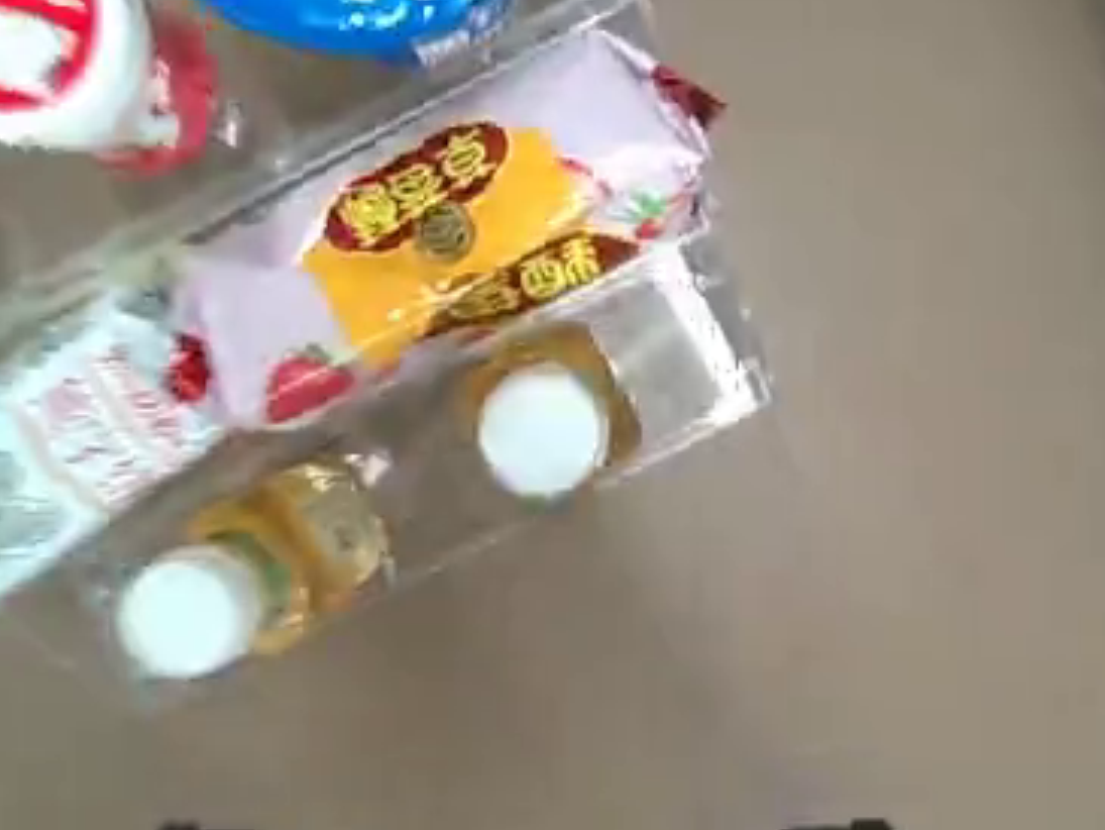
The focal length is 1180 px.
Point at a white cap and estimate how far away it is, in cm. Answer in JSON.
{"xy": [543, 419], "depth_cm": 36.5}
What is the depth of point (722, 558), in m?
0.534
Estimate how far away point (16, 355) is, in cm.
37.1
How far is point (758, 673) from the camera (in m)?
0.540
